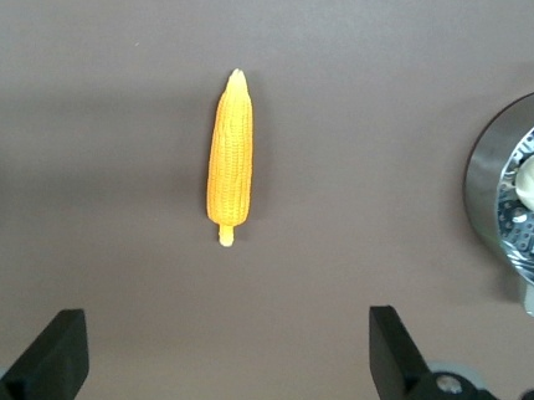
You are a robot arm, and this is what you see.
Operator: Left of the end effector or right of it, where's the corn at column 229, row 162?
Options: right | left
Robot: left
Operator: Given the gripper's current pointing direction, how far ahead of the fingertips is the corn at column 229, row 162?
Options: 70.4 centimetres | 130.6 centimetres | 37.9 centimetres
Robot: 37.9 centimetres
